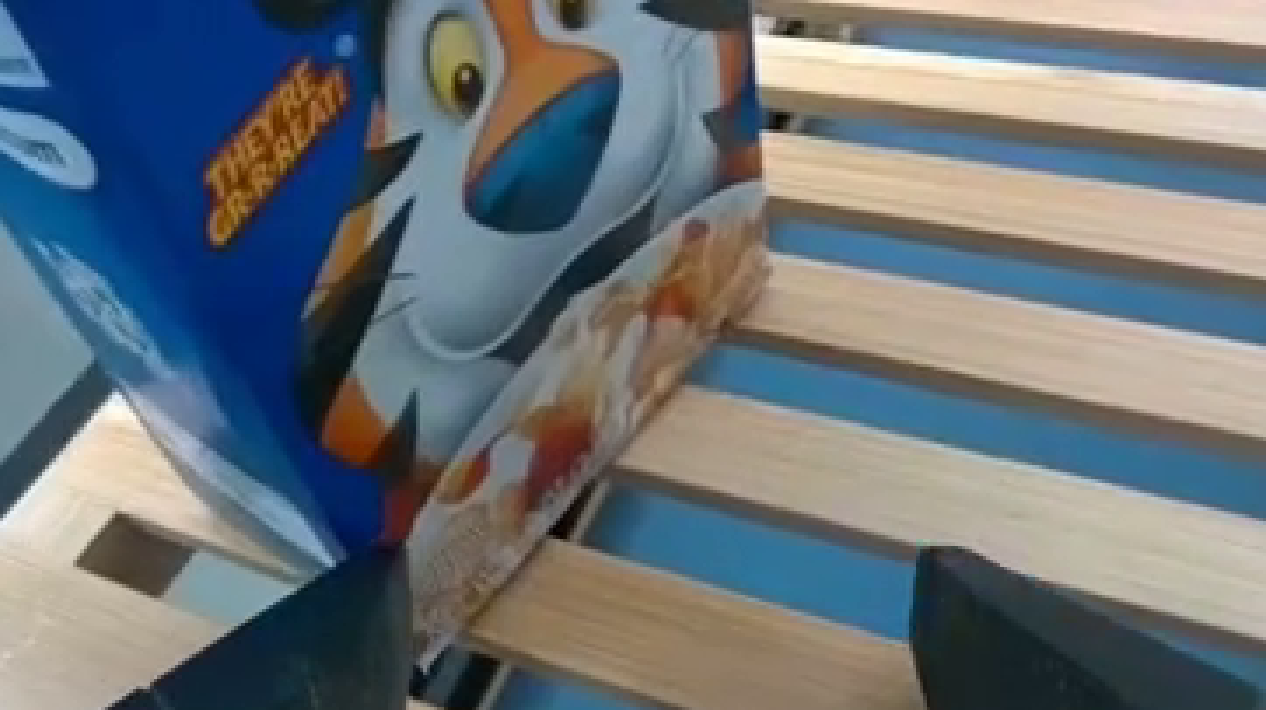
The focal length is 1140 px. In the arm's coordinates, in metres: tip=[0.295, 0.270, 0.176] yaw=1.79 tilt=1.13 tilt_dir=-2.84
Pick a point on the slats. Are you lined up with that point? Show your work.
Slats: pixel (666, 645)
Spot straight below the gripper: (685, 675)
Error right in the picture ≈ -0.002 m
Error up in the picture ≈ 0.004 m
Picture right, in the arm's axes = (cos(yaw), sin(yaw)) = (cos(1.79), sin(1.79)) = (-0.217, 0.976)
Picture up, in the arm's axes = (-sin(yaw), cos(yaw)) = (-0.976, -0.217)
Move = error right * picture right + error up * picture up = -0.002 * (-0.217, 0.976) + 0.004 * (-0.976, -0.217) = (-0.003, -0.003) m
Goal = tip + move = (0.295, 0.270) + (-0.003, -0.003) = (0.292, 0.267) m
Distance to move = sqrt((-0.003)^2 + (-0.003)^2) = 0.004 m
Lined up (within 0.02 m)? 0.004 < 0.02, so yes
